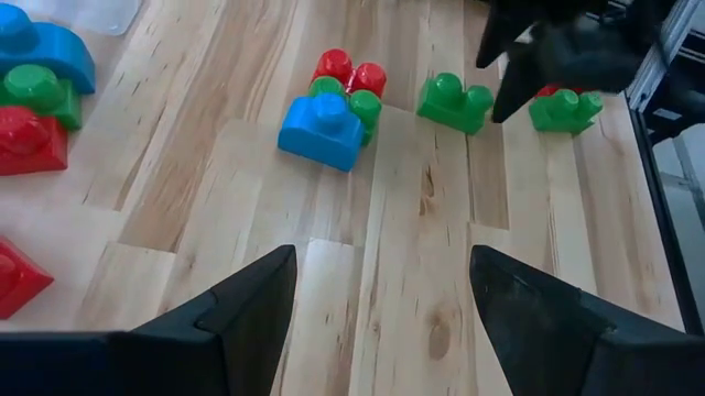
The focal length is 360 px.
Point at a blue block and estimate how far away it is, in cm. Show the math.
Position in the image: (322, 132)
Endpoints: (288, 114), (362, 140)
Size in pixels = √((362 - 288)² + (140 - 114)²) = 78 px
True size ≈ 6.0 cm
Distance = focal length × true size / size in pixels = 360 × 6.0 / 78 = 27.7 cm
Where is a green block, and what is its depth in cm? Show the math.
Position in the image: (452, 106)
Endpoints: (422, 89), (484, 113)
Size in pixels = √((484 - 422)² + (113 - 89)²) = 66 px
True size ≈ 6.2 cm
Distance = focal length × true size / size in pixels = 360 × 6.2 / 66 = 33.8 cm
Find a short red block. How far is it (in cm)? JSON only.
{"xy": [33, 135], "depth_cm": 22.0}
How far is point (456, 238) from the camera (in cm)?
30.5
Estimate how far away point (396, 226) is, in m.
0.29
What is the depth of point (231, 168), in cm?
27.6
